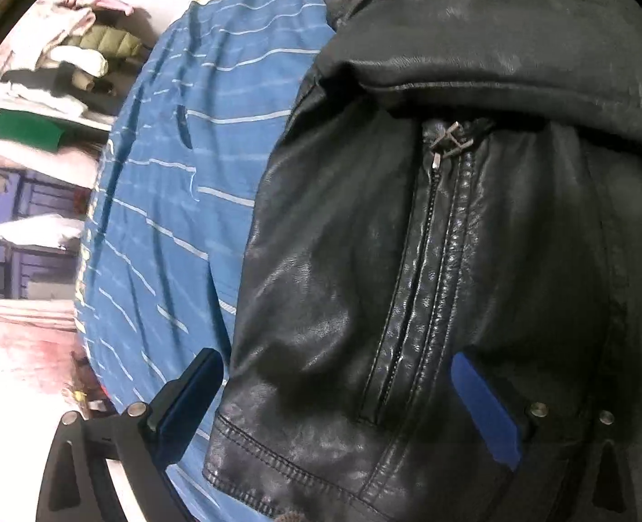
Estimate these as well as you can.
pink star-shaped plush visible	False
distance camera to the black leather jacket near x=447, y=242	10.7cm
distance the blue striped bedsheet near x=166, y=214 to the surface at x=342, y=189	21.4cm
